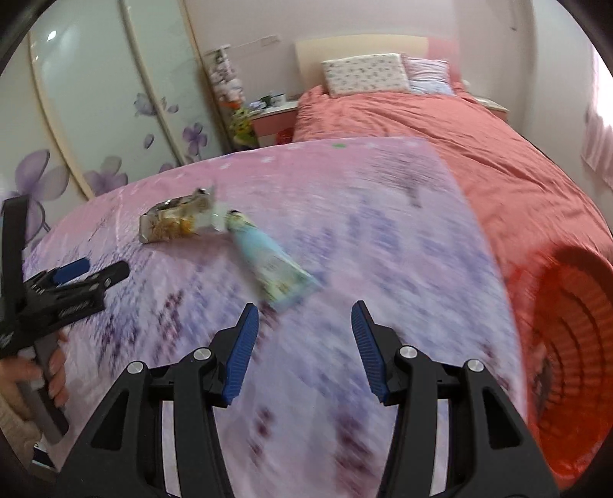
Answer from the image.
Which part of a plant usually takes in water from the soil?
The roots
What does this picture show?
It shows a bedroom seen from a gripper's camera, with a pale blue tube and a crumpled packet on a patterned cloth in front.
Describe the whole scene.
A surface covered with a pink and purple patterned cloth fills the foreground, with a light blue tube and a crumpled packet lying on it. Behind it is a bed with a coral cover, beside a wardrobe decorated with purple flowers. A hand holds another black gripper at the left, and a red plastic container stands at the right.
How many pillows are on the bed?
Two
how far away is the bed at (479, 126) from the camera in this shot
Tell me briefly.
Estimated at 94.9 centimetres.
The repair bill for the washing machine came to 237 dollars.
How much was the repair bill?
The repair bill was 237 dollars.
